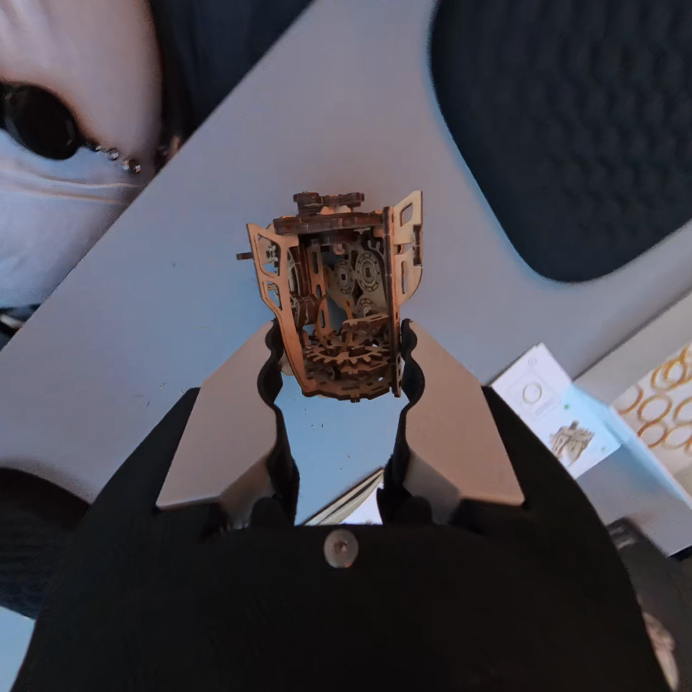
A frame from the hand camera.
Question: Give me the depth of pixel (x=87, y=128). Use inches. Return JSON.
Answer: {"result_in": 6.6}

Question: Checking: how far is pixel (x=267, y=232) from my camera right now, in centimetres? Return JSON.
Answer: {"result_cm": 11.3}

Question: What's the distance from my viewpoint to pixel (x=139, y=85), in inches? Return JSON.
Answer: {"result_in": 7.3}

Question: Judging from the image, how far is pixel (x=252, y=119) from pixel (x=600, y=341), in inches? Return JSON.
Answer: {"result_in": 10.6}

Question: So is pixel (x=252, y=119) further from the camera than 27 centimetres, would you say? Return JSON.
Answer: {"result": false}

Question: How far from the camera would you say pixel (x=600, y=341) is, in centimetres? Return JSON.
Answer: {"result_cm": 21.5}

